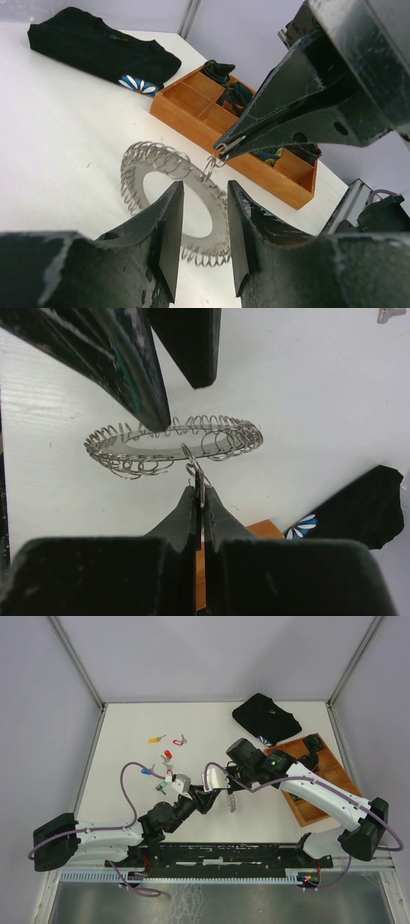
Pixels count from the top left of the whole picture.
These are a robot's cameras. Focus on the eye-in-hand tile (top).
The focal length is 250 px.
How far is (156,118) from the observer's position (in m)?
0.488

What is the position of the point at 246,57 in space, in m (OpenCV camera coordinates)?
(0.114, -0.291, 0.760)

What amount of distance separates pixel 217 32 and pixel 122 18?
0.288 meters

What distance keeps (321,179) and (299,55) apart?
55.2 centimetres

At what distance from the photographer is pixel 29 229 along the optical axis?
10.61 inches

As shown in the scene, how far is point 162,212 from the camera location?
9.5 centimetres

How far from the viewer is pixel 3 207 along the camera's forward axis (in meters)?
0.274

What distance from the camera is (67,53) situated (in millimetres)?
476

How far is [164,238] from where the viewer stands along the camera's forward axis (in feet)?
0.268

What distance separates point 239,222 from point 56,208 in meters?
0.285

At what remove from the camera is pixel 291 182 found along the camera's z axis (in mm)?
444

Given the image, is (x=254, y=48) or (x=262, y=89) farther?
(x=254, y=48)

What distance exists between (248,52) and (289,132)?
2.226 ft

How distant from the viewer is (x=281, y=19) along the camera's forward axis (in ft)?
2.165

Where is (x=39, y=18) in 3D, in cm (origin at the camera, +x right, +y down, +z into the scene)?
(-37.8, -30.1, 55.2)

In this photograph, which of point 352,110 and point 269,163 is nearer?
point 352,110

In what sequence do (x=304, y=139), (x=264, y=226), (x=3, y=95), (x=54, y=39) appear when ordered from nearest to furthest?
(x=264, y=226), (x=304, y=139), (x=3, y=95), (x=54, y=39)
